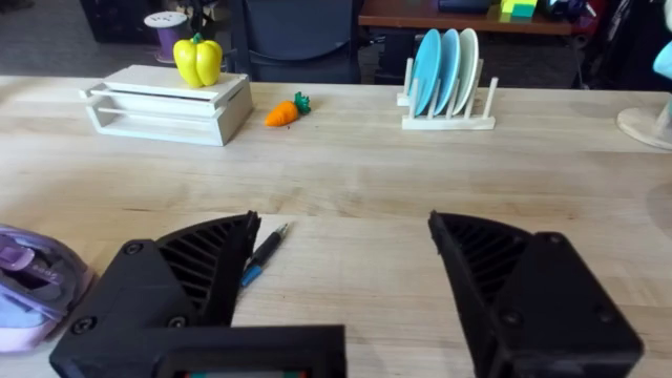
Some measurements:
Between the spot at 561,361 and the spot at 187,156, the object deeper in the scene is the spot at 187,156.
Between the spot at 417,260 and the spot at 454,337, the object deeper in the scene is the spot at 417,260.
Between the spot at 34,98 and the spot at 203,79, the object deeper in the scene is the spot at 34,98.
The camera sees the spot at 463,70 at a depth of 19.0 inches.
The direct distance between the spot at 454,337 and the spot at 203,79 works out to 16.6 inches.
